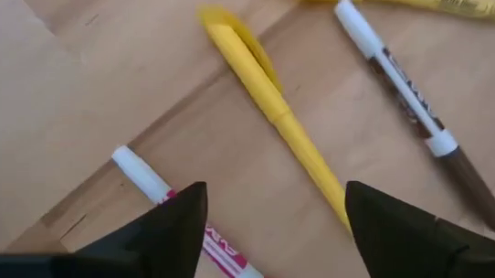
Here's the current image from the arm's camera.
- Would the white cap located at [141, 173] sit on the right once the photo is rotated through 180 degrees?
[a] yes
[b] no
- [a]
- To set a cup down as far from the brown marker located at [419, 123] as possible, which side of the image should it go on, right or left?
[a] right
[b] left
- [b]
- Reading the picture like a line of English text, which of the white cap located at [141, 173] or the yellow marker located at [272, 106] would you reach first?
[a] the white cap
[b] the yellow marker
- [a]
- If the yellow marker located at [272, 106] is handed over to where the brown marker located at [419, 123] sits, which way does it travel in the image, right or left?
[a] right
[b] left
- [a]
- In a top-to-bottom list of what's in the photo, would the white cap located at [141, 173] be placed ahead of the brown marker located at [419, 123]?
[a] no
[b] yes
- [a]
